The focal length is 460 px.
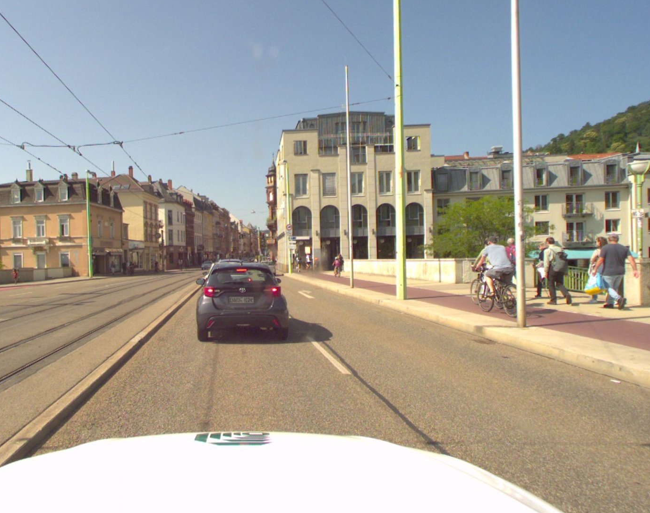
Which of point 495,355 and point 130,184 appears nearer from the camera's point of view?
point 495,355

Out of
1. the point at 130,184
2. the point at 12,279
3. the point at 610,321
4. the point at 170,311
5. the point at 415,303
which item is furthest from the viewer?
the point at 130,184

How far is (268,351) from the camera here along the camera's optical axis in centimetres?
800

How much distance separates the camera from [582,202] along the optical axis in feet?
185

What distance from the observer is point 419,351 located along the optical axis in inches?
315

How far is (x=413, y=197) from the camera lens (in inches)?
1954

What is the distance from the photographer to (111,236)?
52.9 meters

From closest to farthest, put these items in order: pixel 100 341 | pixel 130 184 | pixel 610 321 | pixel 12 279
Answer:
pixel 100 341 → pixel 610 321 → pixel 12 279 → pixel 130 184

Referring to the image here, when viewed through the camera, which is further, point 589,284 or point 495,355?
point 589,284

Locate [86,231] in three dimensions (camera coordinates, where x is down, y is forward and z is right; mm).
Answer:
(-2703, 45452, -25855)

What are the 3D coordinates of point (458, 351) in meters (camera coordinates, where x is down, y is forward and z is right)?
(1.53, 8.11, 2.06)

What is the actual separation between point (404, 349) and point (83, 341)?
5695mm

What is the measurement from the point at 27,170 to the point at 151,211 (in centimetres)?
2092

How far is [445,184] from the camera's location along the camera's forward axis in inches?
2021

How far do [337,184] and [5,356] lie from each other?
4343 cm

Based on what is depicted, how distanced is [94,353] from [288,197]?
38.1 meters

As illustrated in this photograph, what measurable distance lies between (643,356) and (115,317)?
10.4m

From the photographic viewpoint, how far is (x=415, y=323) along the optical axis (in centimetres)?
1149

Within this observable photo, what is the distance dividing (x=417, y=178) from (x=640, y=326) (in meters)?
42.1

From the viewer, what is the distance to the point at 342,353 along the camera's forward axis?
765 cm

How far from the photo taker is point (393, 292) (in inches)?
703

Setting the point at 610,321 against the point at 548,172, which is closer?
the point at 610,321

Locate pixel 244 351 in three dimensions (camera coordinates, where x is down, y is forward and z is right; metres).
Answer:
(1.62, 7.76, -1.41)
